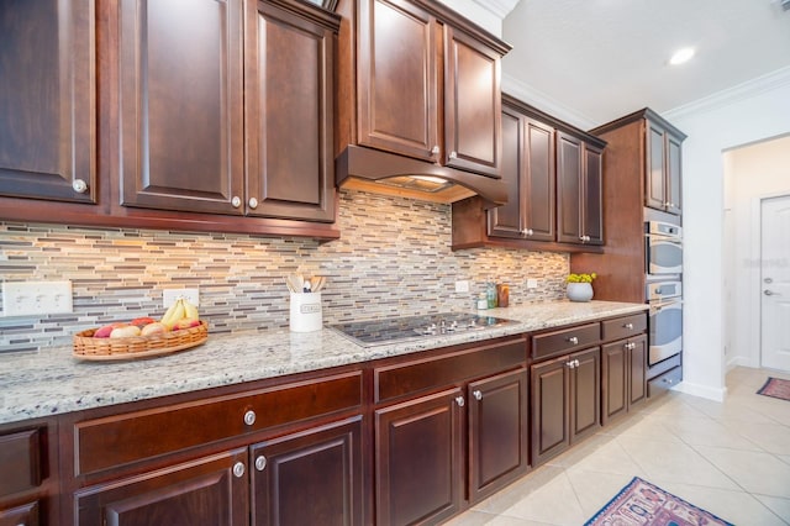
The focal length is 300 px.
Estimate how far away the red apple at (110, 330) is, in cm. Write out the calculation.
Endpoints: (93, 336), (130, 325)
Real span ≈ 13.1 cm
Span in the image = sqrt((130 - 93)^2 + (336 - 325)^2) = 39 px
Depth = focal length * real span / span in the image = 300 * 13.1 / 39 = 100.8 cm
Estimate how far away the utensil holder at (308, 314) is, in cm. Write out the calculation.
Endpoints: (305, 292), (305, 332)
Real span ≈ 19.1 cm
Span in the image = 332 - 292 = 40 px
Depth = focal length * real span / span in the image = 300 * 19.1 / 40 = 143.2 cm
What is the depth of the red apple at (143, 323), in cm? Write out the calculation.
Endpoints: (129, 323), (157, 321)
Real span ≈ 10.5 cm
Span in the image = sqrt((157 - 129)^2 + (323 - 321)^2) = 28 px
Depth = focal length * real span / span in the image = 300 * 10.5 / 28 = 112.5 cm
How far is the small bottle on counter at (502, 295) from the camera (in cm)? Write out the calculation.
Endpoints: (502, 283), (503, 307)
Real span ≈ 18.9 cm
Span in the image = sqrt((503 - 502)^2 + (307 - 283)^2) = 24 px
Depth = focal length * real span / span in the image = 300 * 18.9 / 24 = 236.2 cm
